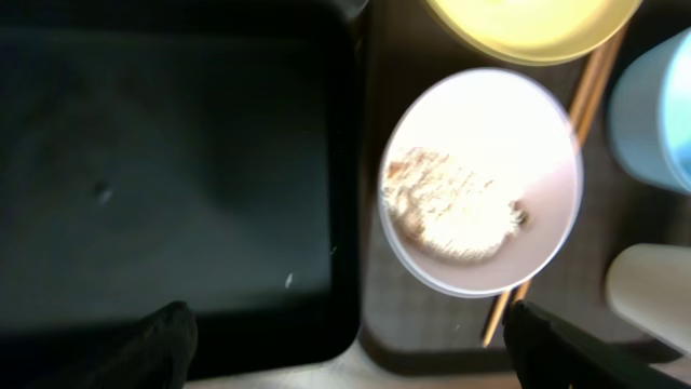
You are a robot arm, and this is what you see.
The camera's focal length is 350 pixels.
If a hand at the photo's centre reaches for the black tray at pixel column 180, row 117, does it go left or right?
left

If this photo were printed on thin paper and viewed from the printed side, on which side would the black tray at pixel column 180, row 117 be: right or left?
left

